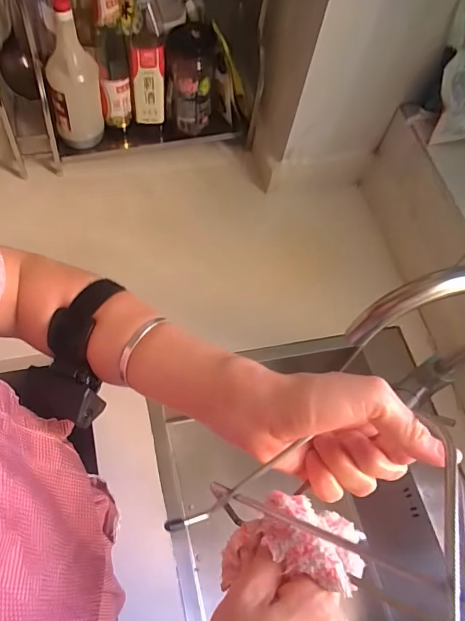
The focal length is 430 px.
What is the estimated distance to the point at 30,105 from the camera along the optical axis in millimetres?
827

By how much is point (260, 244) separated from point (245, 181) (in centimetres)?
12.9

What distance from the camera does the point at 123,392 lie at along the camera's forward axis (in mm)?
627

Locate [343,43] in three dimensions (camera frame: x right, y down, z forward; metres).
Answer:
(0.146, -0.364, 0.759)

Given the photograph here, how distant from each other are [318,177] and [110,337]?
693 mm

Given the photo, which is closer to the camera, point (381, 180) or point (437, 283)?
point (437, 283)

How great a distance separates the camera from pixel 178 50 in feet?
2.782

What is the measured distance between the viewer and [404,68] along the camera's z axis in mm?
813

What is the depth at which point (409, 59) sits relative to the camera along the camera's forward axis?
0.802 meters

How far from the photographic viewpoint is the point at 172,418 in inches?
32.84

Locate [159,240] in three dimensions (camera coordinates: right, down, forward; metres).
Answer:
(-0.160, -0.132, 0.927)

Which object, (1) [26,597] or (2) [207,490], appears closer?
(1) [26,597]

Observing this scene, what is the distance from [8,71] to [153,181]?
0.996ft

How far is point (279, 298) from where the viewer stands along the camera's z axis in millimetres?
903

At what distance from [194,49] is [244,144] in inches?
7.80

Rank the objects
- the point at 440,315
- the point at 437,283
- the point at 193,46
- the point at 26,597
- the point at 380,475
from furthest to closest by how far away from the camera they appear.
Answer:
the point at 193,46 → the point at 440,315 → the point at 437,283 → the point at 380,475 → the point at 26,597

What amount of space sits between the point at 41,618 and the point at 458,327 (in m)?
0.724

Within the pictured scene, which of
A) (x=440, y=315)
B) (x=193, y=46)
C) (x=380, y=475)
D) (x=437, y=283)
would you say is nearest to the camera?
(x=380, y=475)

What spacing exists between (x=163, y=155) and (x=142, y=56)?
16.1 centimetres

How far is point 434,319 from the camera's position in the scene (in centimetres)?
75.8

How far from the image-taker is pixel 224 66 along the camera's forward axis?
878mm

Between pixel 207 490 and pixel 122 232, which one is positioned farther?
pixel 122 232

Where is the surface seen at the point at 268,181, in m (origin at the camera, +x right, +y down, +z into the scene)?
(0.056, -0.225, 0.910)
